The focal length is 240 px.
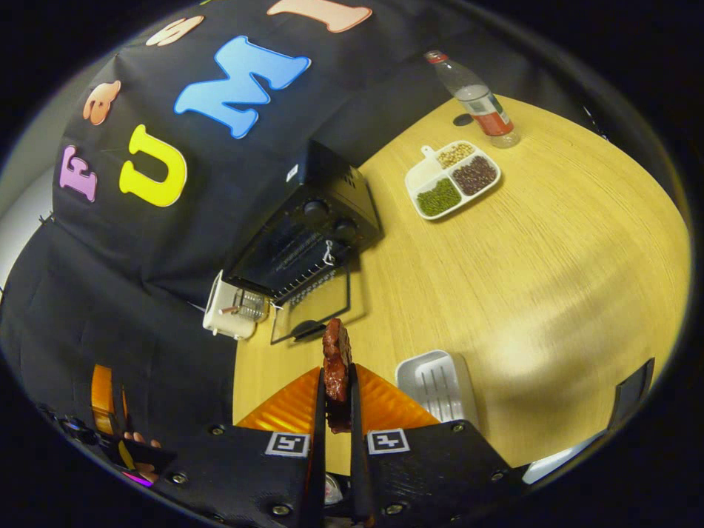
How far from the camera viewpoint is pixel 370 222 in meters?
0.401

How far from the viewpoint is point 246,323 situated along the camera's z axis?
68.8cm

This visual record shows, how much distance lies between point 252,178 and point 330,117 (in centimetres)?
31.6

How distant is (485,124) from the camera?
0.252m

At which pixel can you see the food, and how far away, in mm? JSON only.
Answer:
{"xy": [337, 360], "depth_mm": 113}

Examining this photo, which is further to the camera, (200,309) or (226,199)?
(200,309)

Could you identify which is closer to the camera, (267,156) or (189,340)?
(267,156)

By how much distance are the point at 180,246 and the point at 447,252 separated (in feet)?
3.199

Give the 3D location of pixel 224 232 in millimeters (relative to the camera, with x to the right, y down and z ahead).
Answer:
(-469, -134, 786)

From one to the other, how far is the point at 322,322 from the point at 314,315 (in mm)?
36

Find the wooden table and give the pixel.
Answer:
(546,243)

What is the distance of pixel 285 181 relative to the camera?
0.382 meters

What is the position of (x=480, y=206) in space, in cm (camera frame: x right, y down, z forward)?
(18.2, -9.2, 29.3)

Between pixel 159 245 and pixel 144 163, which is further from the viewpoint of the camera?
pixel 159 245

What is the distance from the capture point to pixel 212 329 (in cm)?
63.3

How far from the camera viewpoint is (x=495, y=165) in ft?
0.893

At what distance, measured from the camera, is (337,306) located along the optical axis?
39.5cm

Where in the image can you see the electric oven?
[310,227]

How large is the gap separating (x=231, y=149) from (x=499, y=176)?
0.667 metres

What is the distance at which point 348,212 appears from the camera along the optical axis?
14.88 inches
